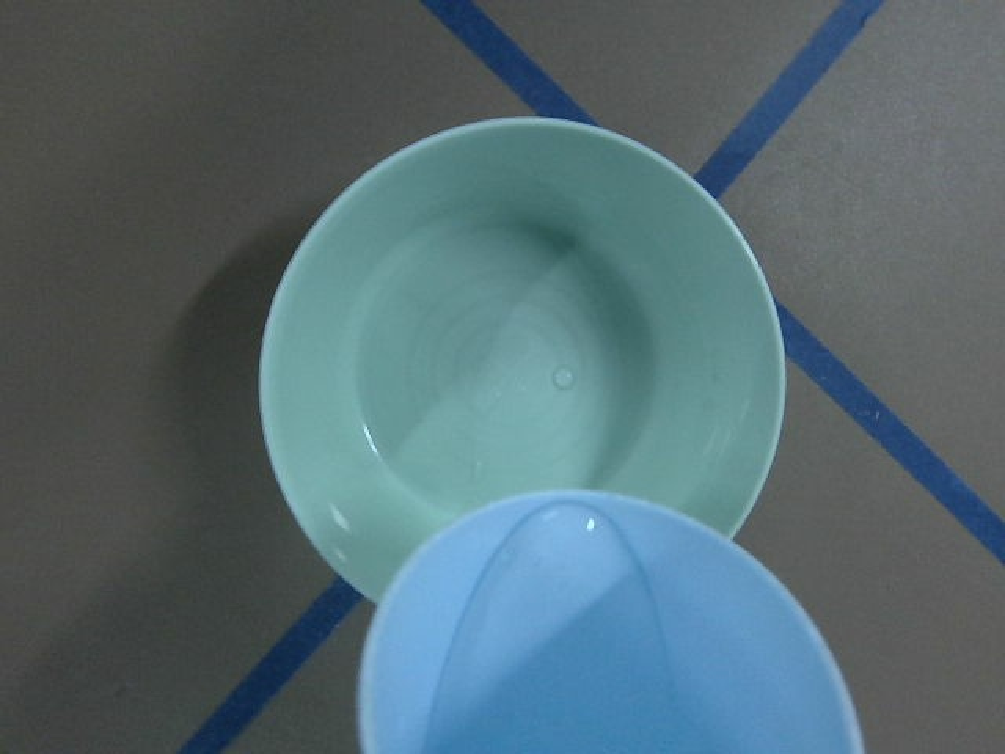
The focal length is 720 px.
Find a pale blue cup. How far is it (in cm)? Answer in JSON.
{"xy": [567, 621], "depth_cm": 14.6}
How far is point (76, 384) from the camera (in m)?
0.195
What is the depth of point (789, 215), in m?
0.215
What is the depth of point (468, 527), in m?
0.134
